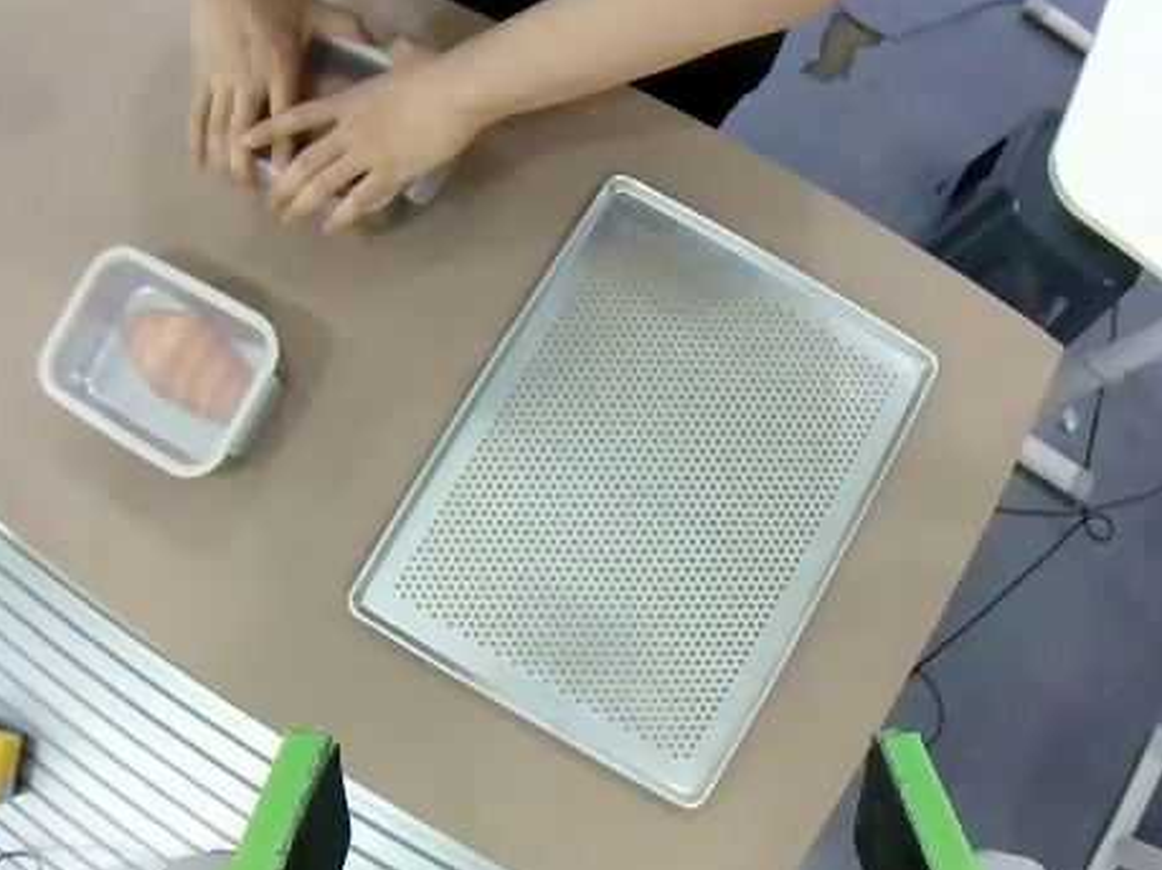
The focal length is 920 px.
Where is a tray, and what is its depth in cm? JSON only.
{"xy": [648, 480], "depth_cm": 69.3}
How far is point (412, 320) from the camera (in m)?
0.70
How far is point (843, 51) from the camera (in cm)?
172.3
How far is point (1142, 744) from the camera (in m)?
1.56
